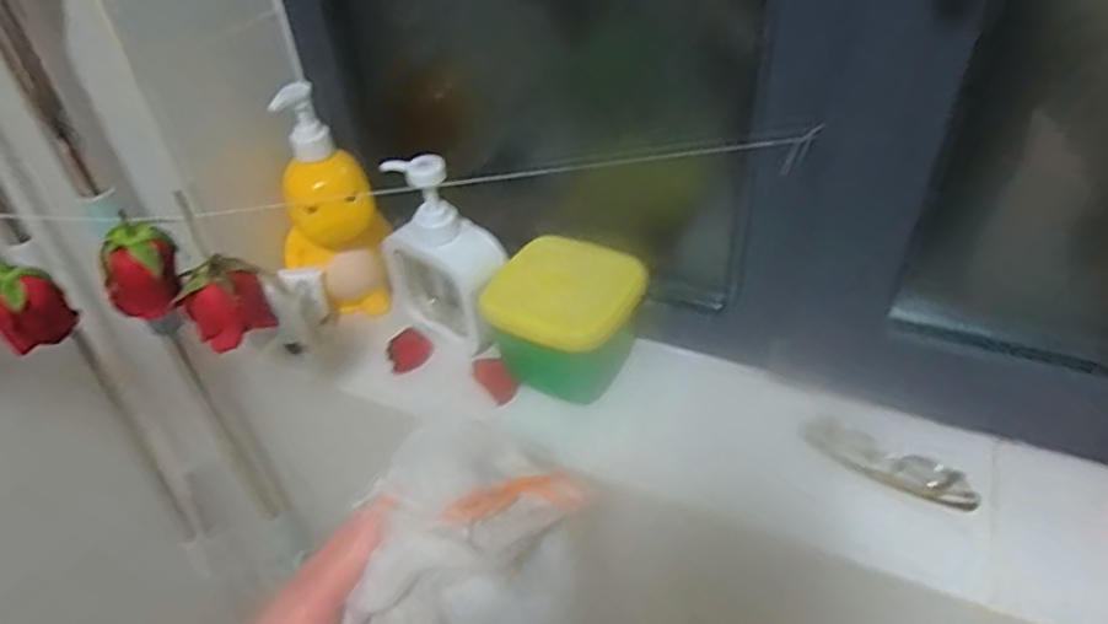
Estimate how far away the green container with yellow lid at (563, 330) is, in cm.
59.3
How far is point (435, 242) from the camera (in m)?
0.597
